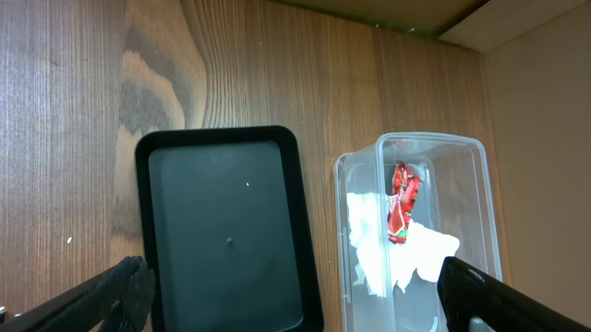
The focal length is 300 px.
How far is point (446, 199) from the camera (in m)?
0.490
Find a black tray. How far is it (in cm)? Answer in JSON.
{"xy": [220, 185], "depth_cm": 37.8}
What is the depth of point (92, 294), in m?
0.069
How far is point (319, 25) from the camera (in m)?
0.472
